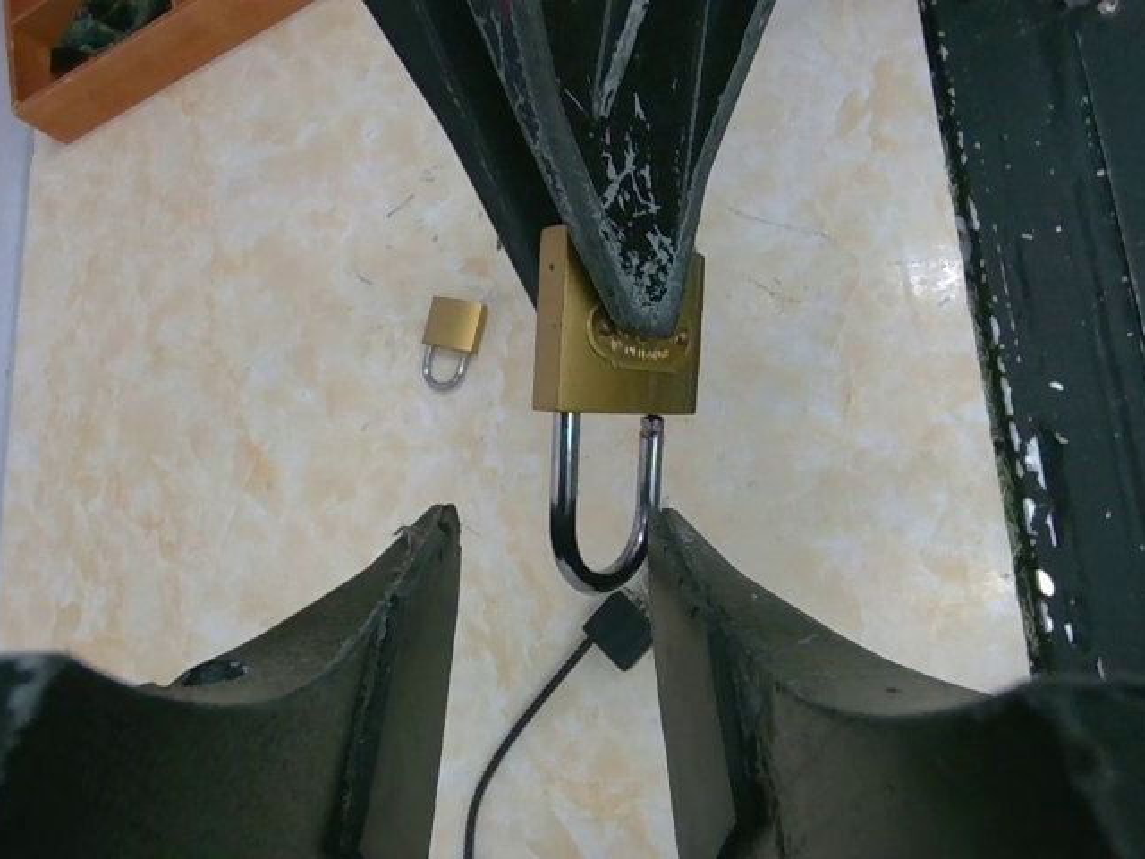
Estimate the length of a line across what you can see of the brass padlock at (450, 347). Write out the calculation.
True size ≈ 5.6 cm
Opposite edges: (444, 388), (459, 300)
Size in pixels = sqrt((459 - 444)^2 + (388 - 300)^2) = 89 px
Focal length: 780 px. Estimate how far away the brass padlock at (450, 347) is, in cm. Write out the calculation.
Depth = focal length * true size / size in pixels = 780 * 5.6 / 89 = 49.1 cm
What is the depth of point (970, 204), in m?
0.399
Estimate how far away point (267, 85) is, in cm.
58.9
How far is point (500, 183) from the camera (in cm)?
12.6
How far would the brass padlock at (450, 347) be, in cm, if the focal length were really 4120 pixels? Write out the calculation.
Depth = focal length * true size / size in pixels = 4120 * 5.6 / 89 = 259.2 cm
